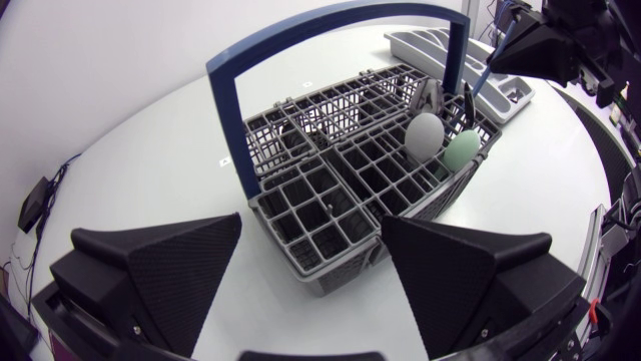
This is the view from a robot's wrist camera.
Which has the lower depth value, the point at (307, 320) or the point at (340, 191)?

the point at (340, 191)

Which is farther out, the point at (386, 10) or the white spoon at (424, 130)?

the white spoon at (424, 130)

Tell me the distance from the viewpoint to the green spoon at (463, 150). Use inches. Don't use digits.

five inches

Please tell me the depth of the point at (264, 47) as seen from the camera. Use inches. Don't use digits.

three inches

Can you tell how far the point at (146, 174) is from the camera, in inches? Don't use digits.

thirteen inches

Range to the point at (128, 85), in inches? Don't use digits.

eighteen inches

